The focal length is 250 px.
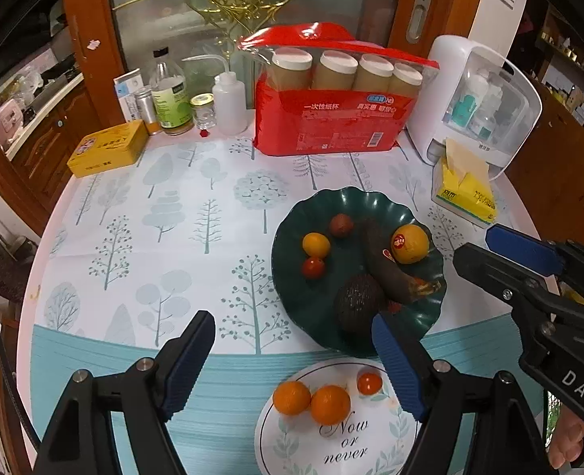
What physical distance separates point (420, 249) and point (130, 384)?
33.2 centimetres

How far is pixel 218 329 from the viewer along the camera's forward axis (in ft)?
0.89

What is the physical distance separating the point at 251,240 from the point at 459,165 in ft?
1.25

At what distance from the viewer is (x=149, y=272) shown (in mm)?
301

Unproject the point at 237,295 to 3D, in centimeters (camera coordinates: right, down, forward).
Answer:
(-6.7, 7.1, 29.6)

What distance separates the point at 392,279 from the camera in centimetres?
25.6

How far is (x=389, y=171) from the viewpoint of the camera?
1.437ft

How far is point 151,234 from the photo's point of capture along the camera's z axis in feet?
1.09

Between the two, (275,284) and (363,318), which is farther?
(275,284)

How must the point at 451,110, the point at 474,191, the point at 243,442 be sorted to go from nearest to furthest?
the point at 243,442
the point at 474,191
the point at 451,110

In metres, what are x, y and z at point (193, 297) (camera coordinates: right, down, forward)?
(-0.124, 0.075, 0.290)

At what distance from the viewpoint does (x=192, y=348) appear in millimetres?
85

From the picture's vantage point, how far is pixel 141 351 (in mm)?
244

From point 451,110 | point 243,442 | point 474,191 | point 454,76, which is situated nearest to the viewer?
point 243,442

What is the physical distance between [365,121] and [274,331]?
356 mm

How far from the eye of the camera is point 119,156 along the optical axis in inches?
15.24

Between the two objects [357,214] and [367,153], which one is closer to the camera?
[357,214]

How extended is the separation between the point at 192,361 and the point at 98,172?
0.53 m

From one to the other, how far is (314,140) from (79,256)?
17.71 inches

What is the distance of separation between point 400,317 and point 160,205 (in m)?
0.39

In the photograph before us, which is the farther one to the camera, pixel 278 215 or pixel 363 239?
pixel 278 215

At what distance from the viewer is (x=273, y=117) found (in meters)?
0.35

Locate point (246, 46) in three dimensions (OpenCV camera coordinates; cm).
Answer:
(-5.9, -25.0, 24.9)
